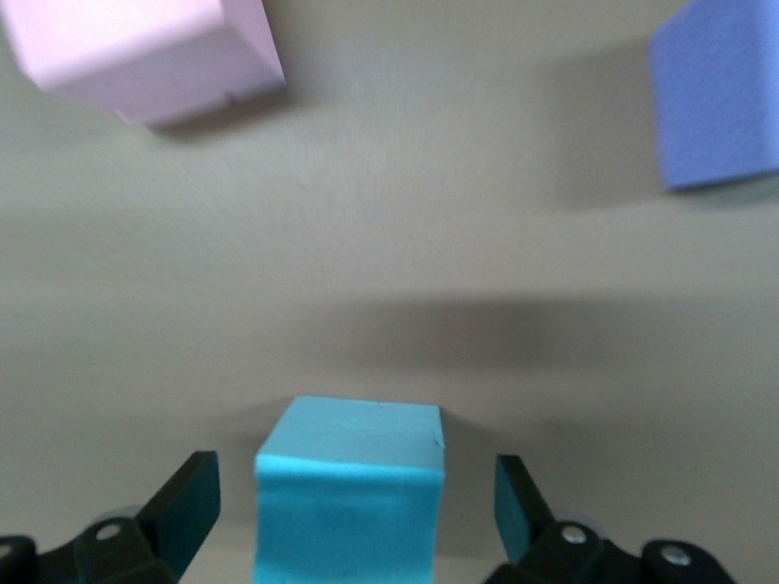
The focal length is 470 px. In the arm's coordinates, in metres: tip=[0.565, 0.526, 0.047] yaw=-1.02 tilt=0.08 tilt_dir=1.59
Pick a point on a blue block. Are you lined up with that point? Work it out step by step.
Blue block: pixel (715, 54)
Going straight down, the gripper lands at: (361, 465)
Gap right in the picture ≈ 0.116 m
Gap up in the picture ≈ 0.136 m
Picture right, in the arm's axes = (cos(yaw), sin(yaw)) = (cos(-1.02), sin(-1.02)) = (0.523, -0.852)
Picture up, in the arm's axes = (-sin(yaw), cos(yaw)) = (0.852, 0.523)
Move = gap right × picture right + gap up × picture up = 0.116 × (0.523, -0.852) + 0.136 × (0.852, 0.523) = (0.177, -0.028) m
New position = tip + move = (0.565, 0.526) + (0.177, -0.028) = (0.742, 0.498) m
Length of the move = √(0.177² + (-0.028)²) = 0.179 m
Lined up (within 0.02 m)? 0.179 ≥ 0.02, so no
